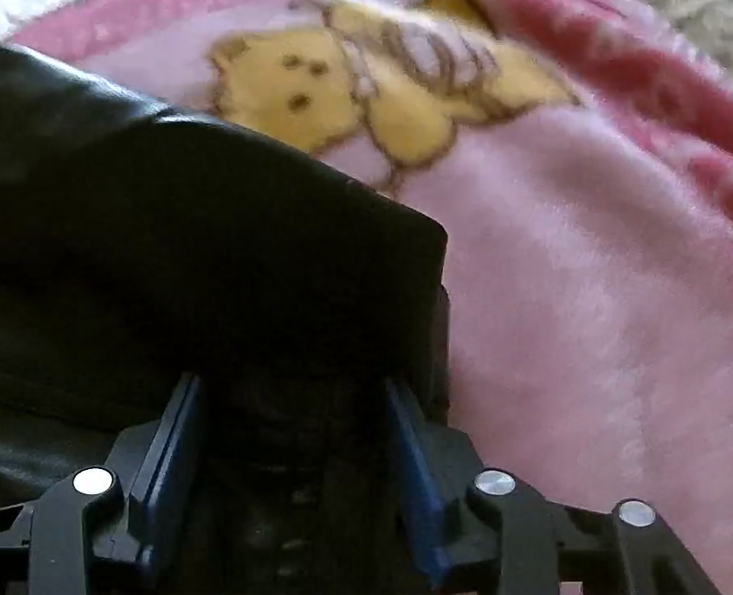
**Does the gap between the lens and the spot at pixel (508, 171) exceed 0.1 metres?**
Yes.

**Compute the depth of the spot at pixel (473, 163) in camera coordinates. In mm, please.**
Approx. 210 millimetres.

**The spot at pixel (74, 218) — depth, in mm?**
Approx. 116 millimetres.

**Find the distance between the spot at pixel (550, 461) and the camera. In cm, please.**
Approx. 14.1 centimetres.

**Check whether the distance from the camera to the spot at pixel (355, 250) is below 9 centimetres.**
No.

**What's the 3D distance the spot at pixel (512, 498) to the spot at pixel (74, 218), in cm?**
Approx. 12.3 centimetres.

